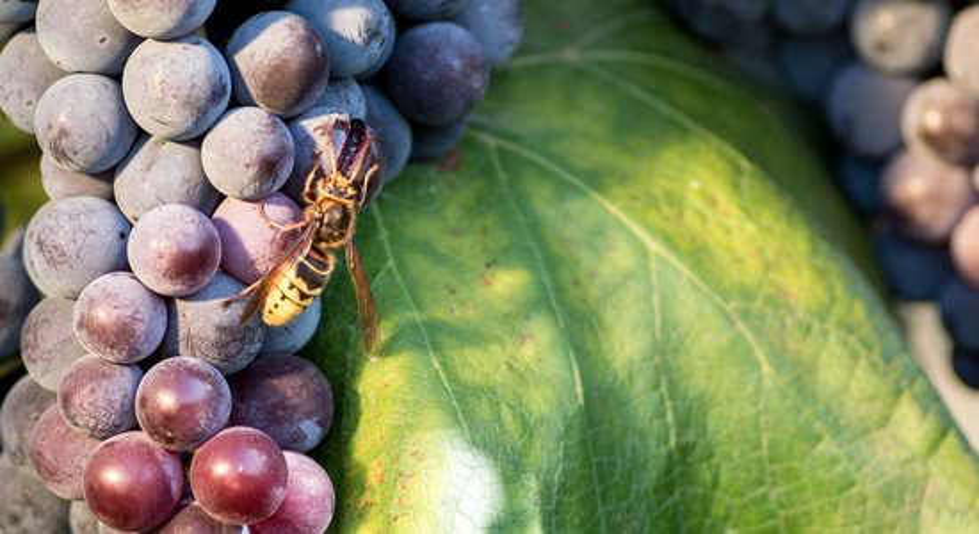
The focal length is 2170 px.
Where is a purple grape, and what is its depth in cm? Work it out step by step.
Location: (177, 86)
Edges: (123, 91), (230, 82)
Span in pixels = sqrt((230 - 123)^2 + (91 - 82)^2) = 107 px
Actual span ≈ 1.4 cm
Depth = focal length * actual span / span in pixels = 2170 * 1.4 / 107 = 28.4 cm
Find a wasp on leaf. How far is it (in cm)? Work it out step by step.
Location: (324, 234)
Edges: (289, 321), (356, 120)
Span in pixels = sqrt((356 - 289)^2 + (321 - 120)^2) = 212 px
Actual span ≈ 2.8 cm
Depth = focal length * actual span / span in pixels = 2170 * 2.8 / 212 = 28.7 cm
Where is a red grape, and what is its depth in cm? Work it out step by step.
Location: (239, 476)
Edges: (232, 428), (246, 524)
Span in pixels = sqrt((246 - 232)^2 + (524 - 428)^2) = 97 px
Actual span ≈ 1.2 cm
Depth = focal length * actual span / span in pixels = 2170 * 1.2 / 97 = 26.8 cm
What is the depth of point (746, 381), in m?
0.338
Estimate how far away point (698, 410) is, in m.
0.333
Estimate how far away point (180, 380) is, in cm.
27.5
